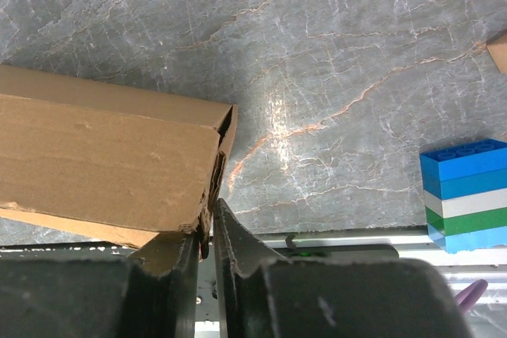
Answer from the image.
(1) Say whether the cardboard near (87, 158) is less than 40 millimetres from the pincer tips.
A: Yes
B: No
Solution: B
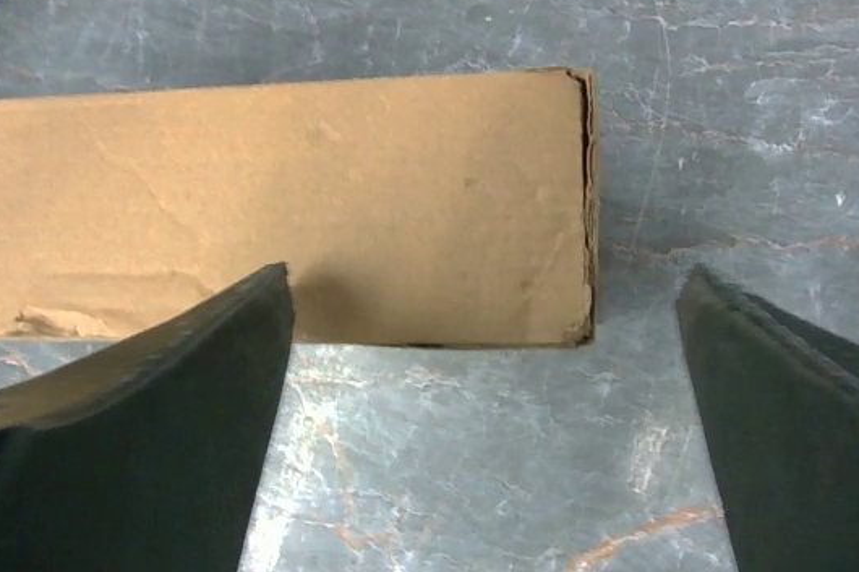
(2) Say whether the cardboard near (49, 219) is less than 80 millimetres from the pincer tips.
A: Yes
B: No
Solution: B
